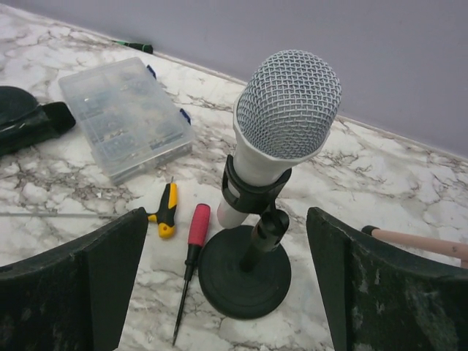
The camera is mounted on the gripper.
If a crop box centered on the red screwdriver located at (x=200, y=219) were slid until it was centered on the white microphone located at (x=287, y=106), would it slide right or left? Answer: right
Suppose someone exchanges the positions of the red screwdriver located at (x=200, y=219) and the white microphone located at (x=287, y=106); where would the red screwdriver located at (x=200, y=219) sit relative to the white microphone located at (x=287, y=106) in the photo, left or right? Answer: right
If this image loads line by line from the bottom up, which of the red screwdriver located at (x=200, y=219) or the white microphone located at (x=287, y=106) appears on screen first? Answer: the red screwdriver
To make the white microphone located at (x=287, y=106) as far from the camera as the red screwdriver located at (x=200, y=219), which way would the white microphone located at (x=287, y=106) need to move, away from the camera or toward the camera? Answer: away from the camera
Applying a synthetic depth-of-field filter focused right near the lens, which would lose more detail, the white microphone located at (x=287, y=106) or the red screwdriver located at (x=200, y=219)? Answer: the red screwdriver
